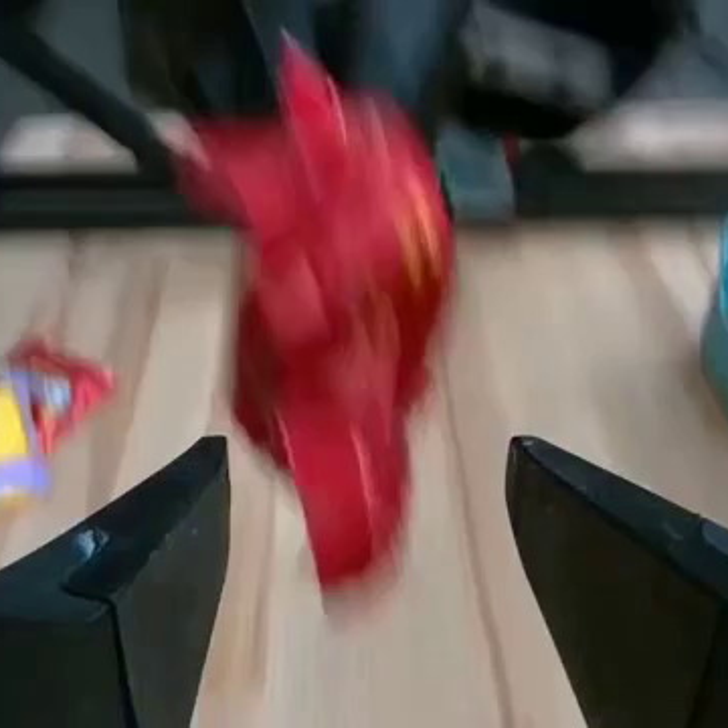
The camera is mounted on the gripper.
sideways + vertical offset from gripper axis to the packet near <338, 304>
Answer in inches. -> 0.3 inches left, 1.3 inches up
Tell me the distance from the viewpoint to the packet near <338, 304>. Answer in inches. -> 3.1 inches
